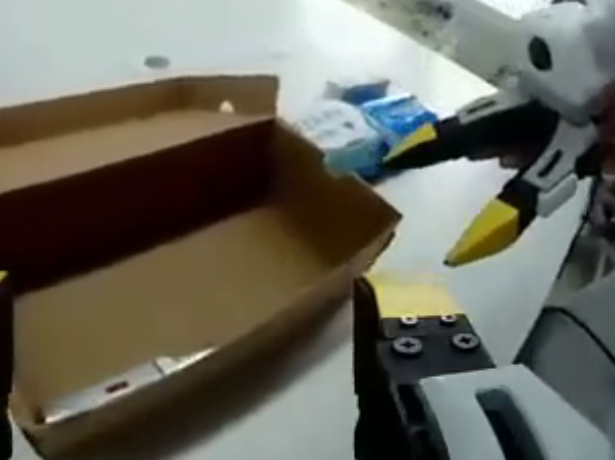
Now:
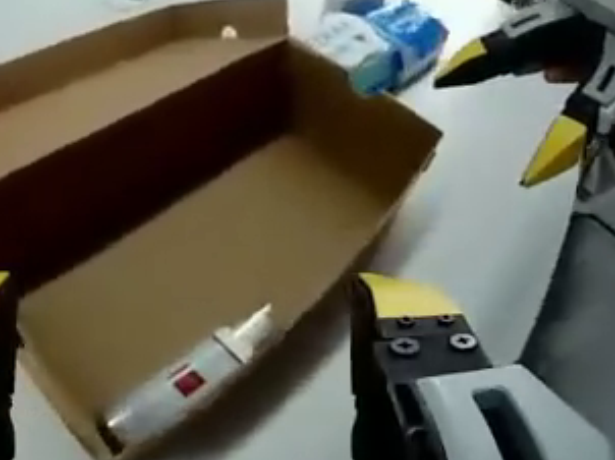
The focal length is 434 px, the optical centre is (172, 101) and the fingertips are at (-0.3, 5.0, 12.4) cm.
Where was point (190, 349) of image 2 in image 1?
[129, 369]
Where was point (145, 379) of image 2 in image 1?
[85, 388]
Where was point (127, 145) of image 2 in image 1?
[119, 188]
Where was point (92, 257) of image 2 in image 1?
[76, 277]
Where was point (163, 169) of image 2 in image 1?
[147, 216]
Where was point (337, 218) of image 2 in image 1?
[293, 282]
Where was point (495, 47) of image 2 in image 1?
[447, 133]
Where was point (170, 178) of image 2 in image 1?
[151, 225]
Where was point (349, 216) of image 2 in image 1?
[305, 282]
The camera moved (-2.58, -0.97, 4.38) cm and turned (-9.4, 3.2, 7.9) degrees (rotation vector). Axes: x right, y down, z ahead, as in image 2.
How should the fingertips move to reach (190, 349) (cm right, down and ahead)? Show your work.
Same point in image 1: (129, 369)
Lens distortion: too large to triangulate
Estimated depth: about 23.3 cm
Right of the camera: about 1.1 cm
Down from the camera: about 15.1 cm
Offset = (right, down, depth) - fingertips = (1.1, 15.1, 23.3) - (-0.3, 5.0, 12.4) = (1.4, 10.1, 10.9) cm
Would the fingertips close on that exact spot? no
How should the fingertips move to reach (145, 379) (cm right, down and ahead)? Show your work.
Same point in image 1: (85, 388)
Lens distortion: too large to triangulate
Estimated depth: about 21.6 cm
Right of the camera: about -1.6 cm
Down from the camera: about 16.3 cm
Offset = (right, down, depth) - fingertips = (-1.6, 16.3, 21.6) - (-0.3, 5.0, 12.4) = (-1.3, 11.3, 9.2) cm
Would the fingertips close on that exact spot? no
